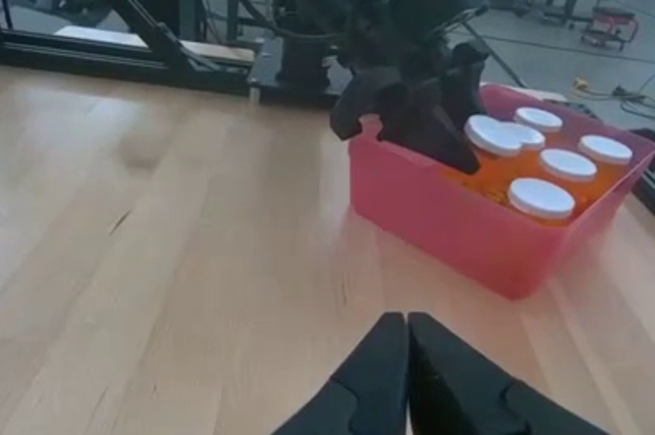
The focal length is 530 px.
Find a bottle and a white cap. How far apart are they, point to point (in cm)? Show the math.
Bottle: pixel (610, 155), depth ≈ 45.2 cm
White cap: pixel (538, 197), depth ≈ 36.9 cm
Difference in the image plane ≈ 10.3 cm
Depth difference = 45.2 − 36.9 = 8.3 cm
Distance = √(difference in the image plane² + depth difference²) = √(10.3² + 8.3²) = 13.2 cm
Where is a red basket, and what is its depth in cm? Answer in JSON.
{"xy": [488, 239], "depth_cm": 36.8}
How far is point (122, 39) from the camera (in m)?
0.659
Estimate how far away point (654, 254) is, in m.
0.477
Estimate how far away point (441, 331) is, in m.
0.099
